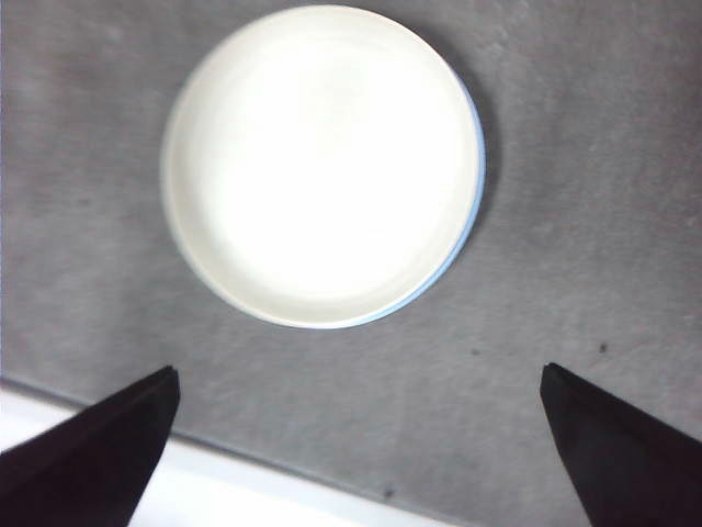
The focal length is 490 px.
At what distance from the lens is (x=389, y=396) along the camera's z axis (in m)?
0.331

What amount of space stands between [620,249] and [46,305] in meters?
0.427

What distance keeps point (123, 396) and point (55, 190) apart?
14.59 inches

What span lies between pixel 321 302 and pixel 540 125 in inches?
7.11

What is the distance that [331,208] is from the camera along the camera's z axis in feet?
1.114

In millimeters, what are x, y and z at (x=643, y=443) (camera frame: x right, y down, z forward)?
(48, 31, 84)

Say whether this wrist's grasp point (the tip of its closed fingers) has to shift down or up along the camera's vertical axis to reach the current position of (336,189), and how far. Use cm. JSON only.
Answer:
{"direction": "up", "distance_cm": 8.0}

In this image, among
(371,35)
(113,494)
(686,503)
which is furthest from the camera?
(371,35)

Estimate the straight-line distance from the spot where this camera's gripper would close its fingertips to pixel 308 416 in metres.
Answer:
0.239

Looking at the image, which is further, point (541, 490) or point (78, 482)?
point (541, 490)

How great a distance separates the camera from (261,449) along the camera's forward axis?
13.93 inches

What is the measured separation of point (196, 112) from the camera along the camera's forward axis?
35.7 cm

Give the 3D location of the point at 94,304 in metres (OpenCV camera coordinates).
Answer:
(-0.210, 0.034, 0.393)

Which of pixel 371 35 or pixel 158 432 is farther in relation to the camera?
pixel 371 35

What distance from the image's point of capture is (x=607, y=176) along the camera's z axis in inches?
11.84

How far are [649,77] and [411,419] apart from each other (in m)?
0.257

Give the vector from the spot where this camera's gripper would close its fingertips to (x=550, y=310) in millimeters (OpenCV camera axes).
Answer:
(116, 0, 183)

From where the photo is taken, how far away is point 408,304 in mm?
330

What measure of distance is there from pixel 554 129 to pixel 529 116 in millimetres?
17

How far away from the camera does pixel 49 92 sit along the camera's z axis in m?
0.409

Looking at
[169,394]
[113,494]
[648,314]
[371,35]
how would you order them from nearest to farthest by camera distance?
[113,494] → [169,394] → [648,314] → [371,35]

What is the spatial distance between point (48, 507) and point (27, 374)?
0.402 meters

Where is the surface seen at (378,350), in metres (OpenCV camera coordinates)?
(0.013, 0.060, 0.334)

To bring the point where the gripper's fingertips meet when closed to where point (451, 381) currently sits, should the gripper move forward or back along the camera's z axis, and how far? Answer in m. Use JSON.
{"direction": "forward", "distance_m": 0.198}

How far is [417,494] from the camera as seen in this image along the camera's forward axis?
0.324 meters

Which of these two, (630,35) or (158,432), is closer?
(158,432)

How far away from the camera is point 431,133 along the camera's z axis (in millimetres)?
320
